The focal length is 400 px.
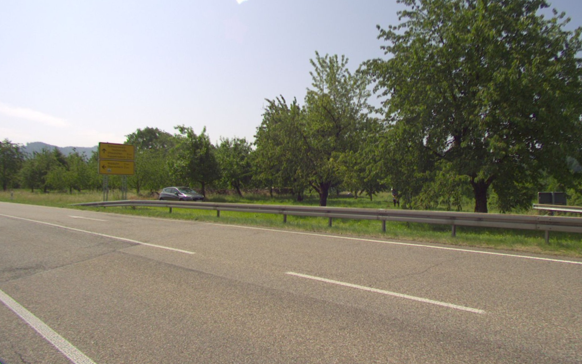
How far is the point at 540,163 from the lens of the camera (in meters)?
13.0

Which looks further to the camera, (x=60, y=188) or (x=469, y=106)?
(x=60, y=188)

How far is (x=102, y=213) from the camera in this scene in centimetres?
2350

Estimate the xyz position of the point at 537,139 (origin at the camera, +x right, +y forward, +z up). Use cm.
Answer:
(758, 1166, 126)

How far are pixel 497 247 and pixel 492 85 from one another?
5859 mm

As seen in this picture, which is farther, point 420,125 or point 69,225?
point 69,225

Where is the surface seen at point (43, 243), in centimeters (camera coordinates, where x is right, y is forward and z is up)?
(-666, 1122, -161)

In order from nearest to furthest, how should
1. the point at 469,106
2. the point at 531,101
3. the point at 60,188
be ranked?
the point at 531,101
the point at 469,106
the point at 60,188

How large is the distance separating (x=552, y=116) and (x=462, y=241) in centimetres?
651

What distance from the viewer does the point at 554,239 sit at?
9534mm

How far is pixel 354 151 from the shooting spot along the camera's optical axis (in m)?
20.7

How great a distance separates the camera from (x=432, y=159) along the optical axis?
15.2m

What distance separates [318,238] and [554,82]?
9.91m

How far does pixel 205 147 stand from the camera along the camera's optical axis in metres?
33.7

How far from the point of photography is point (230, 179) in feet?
118

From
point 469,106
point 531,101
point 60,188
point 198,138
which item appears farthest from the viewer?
point 60,188

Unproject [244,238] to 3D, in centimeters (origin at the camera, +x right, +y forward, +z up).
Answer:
(-129, 1133, -154)

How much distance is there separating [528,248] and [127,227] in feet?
44.5

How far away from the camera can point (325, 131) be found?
20.1 m

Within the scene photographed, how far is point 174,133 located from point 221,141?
5335 mm

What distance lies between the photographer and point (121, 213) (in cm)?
2221

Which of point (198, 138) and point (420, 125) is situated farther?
point (198, 138)

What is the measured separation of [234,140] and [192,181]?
7.90 meters
